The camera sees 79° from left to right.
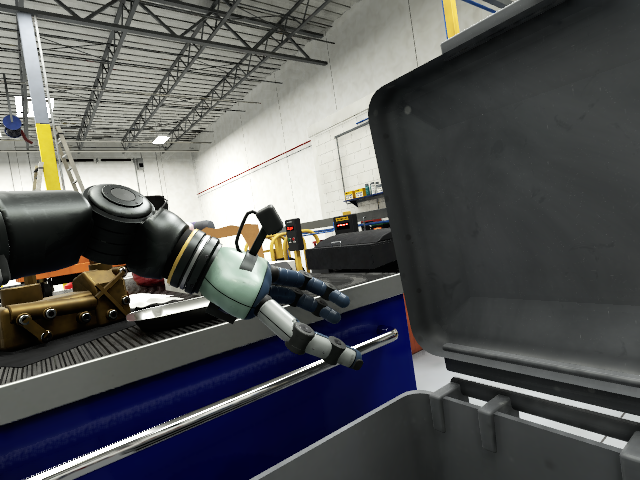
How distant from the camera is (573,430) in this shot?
6.141ft

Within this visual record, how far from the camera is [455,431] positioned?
0.64m

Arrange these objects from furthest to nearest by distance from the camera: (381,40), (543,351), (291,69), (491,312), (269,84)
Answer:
(269,84) → (291,69) → (381,40) → (491,312) → (543,351)

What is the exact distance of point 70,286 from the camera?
7216 mm

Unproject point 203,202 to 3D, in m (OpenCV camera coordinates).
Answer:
(-7.724, -2.486, 25.633)

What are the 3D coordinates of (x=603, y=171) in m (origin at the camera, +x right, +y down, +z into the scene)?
(0.363, -0.088, 0.495)

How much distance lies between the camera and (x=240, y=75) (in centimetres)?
1681.2

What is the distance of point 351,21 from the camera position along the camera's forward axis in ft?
42.37

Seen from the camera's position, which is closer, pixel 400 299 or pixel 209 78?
pixel 400 299

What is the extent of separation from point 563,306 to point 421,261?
0.24 metres

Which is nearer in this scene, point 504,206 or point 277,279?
point 277,279

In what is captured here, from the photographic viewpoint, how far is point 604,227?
50.8cm

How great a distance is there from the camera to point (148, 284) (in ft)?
4.62

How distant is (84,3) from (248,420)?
1368.5 centimetres

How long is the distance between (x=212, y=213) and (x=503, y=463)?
25213 millimetres

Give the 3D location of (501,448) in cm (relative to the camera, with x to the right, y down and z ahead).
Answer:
(26.9, 30.9, 57.3)

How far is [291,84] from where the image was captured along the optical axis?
16.07 metres

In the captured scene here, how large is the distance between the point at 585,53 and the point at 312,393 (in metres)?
0.67

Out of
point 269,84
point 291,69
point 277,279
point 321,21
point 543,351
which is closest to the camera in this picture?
point 277,279

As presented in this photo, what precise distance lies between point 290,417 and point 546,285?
48.0 cm

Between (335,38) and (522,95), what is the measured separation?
14789mm

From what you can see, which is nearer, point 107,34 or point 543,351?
point 543,351

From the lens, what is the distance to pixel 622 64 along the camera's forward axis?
457 millimetres
